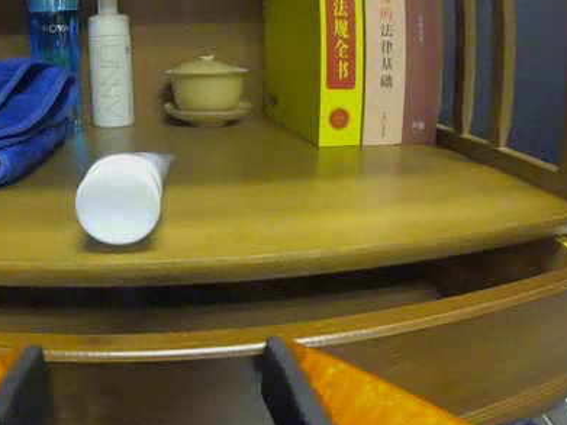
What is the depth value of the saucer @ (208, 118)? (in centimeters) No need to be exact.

about 43 centimeters

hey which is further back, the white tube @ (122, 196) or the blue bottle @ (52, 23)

the blue bottle

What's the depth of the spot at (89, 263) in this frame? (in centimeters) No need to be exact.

about 18 centimeters

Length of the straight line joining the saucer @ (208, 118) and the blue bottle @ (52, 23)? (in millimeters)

about 187 millimeters

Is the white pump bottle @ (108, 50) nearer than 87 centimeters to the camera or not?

yes

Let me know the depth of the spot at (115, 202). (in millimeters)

about 178 millimeters

